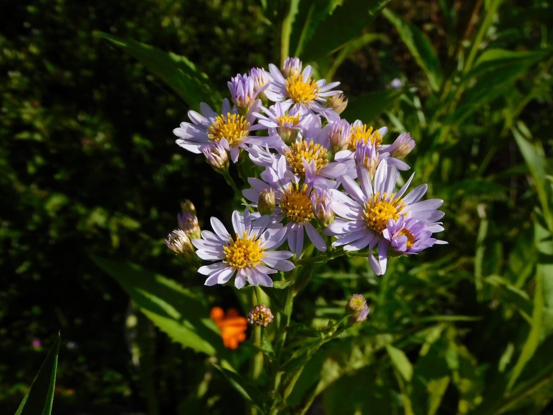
Tell me how far into the scene the spot at pixel (270, 167) sits, measured from the camera. Measure in cm.

20.1 cm

Which is farther away in this picture, the narrow lance-shaped leaf at (167, 305) or the yellow disc floret at (381, 210)?

The narrow lance-shaped leaf

camera to the cluster of buds at (185, 233) distance pls
Measure in cm.

20.8 cm

How far from the camera would you say the orange flower at (230, 326) is, in cm?

34.4 cm

Depth comparison between the spot at pixel (31, 156) and the spot at pixel (377, 171): which is farther?

The spot at pixel (31, 156)

How far apart, point to point, are the purple aster flower at (376, 211) and the orange flower at (230, 326), in cm?

16.4 cm

How far is the aster flower cluster at (303, 179) from where the picture was taken, in cm?

21.5 cm

